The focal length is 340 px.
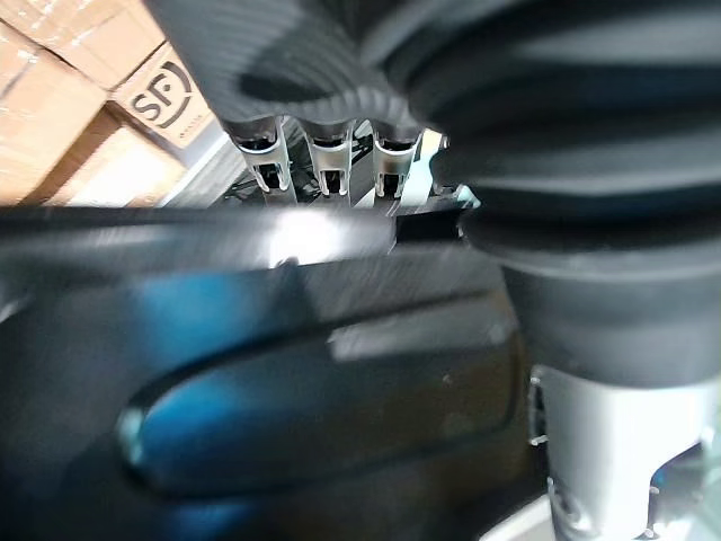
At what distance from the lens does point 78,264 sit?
0.337ft

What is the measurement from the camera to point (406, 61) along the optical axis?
2.38 inches

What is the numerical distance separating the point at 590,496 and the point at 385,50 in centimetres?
11.2

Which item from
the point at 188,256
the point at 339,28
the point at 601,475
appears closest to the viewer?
the point at 339,28

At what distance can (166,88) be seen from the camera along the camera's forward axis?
0.425m

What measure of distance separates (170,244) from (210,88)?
0.052 m

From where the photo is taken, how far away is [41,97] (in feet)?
1.048

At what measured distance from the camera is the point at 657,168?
0.044 metres

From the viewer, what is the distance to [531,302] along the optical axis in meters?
0.070

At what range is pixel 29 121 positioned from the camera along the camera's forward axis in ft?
1.078

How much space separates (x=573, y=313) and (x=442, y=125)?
44 mm

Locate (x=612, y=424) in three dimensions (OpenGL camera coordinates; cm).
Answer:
(5.1, -3.0, -7.3)

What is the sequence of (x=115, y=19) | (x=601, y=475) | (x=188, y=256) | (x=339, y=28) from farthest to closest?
(x=115, y=19), (x=188, y=256), (x=601, y=475), (x=339, y=28)

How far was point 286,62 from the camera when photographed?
0.231ft

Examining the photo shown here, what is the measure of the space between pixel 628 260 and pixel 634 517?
0.256ft

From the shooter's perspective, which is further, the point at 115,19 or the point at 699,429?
the point at 115,19

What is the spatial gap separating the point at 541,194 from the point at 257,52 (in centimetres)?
6.1

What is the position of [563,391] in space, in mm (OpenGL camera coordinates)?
(43, -25, -77)

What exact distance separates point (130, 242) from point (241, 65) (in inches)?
2.64

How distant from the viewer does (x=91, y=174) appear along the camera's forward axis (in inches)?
17.26

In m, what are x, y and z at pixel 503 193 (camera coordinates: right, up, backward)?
(0.024, 0.016, -0.062)

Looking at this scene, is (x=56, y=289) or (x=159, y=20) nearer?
(x=159, y=20)

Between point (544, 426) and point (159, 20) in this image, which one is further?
point (544, 426)
